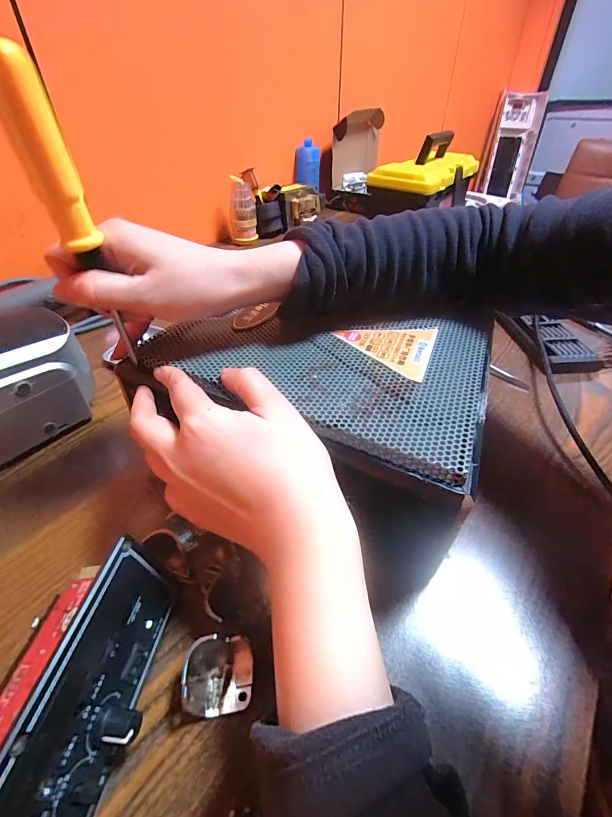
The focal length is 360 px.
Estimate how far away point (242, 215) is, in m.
0.672
